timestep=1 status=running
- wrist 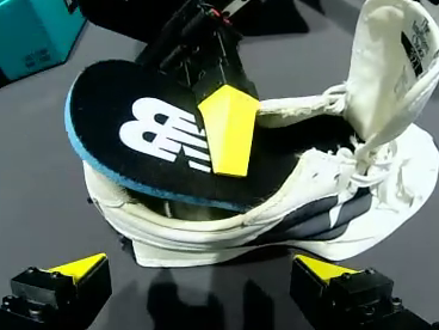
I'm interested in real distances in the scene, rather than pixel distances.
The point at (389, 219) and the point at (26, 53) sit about 47.9 cm from each other.
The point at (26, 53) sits 27.0 cm from the camera.
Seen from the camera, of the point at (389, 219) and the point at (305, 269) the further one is the point at (389, 219).
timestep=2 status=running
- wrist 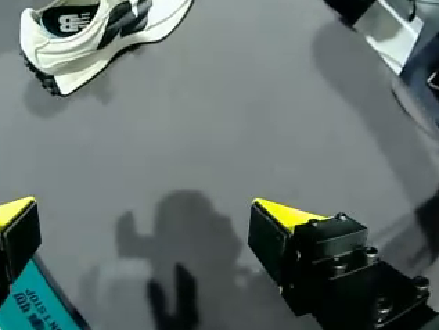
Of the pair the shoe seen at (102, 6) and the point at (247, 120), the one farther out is the point at (247, 120).
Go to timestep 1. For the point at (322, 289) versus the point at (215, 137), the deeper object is the point at (215, 137).
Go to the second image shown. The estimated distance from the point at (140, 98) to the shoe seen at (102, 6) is 12.8 cm.
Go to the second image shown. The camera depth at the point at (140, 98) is 36.0 cm.
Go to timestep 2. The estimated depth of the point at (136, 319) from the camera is 30.0 cm.
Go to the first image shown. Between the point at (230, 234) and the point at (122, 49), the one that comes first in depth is the point at (230, 234).
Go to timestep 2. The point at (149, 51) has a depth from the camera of 37.7 cm.
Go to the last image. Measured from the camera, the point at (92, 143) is 33.4 cm away.
